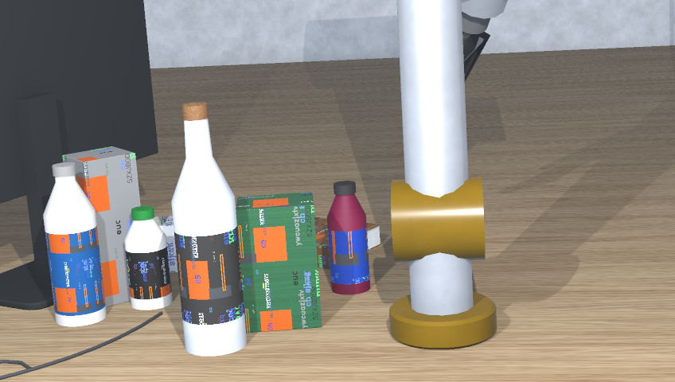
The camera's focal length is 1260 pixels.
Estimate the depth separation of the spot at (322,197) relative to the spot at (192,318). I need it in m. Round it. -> 0.8
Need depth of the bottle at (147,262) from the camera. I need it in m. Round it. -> 1.7
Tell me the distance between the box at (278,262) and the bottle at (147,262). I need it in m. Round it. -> 0.2
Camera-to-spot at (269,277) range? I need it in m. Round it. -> 1.6
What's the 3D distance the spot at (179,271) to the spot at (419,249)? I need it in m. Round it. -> 0.3
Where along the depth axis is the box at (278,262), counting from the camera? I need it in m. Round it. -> 1.6
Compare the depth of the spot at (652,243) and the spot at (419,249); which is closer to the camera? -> spot at (419,249)
